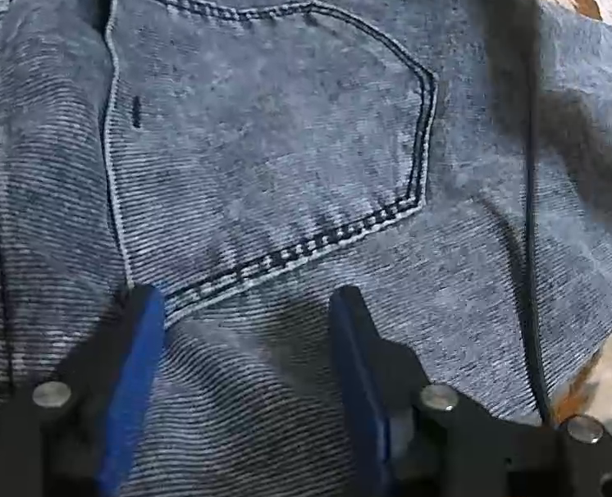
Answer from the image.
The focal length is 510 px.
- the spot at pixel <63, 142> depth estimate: 11cm
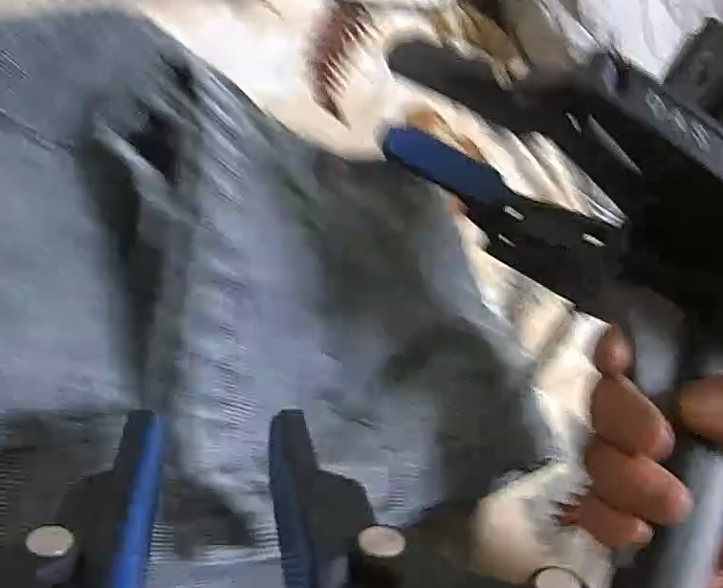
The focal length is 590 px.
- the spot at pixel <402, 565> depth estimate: 8cm
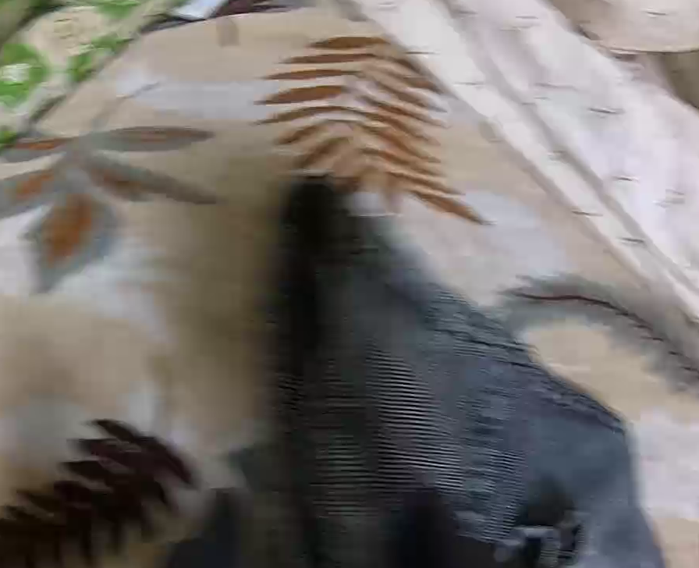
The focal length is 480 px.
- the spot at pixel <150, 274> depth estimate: 23cm
